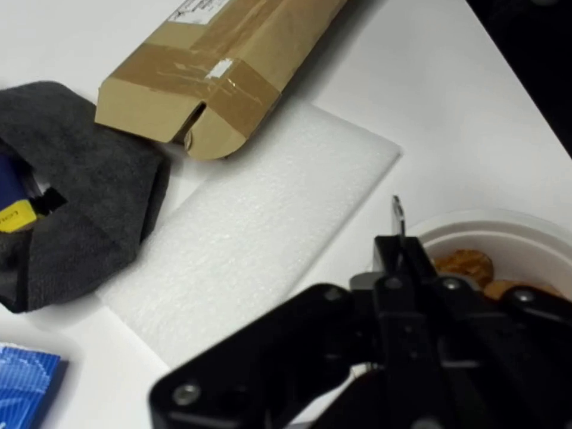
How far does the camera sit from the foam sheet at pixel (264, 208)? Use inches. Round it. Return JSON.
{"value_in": 13}
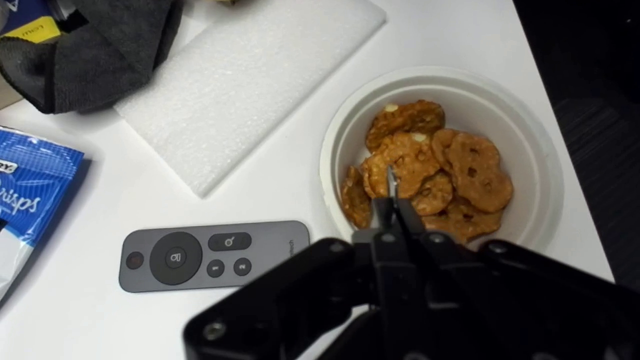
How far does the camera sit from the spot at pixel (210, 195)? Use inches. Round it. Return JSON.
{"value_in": 12}
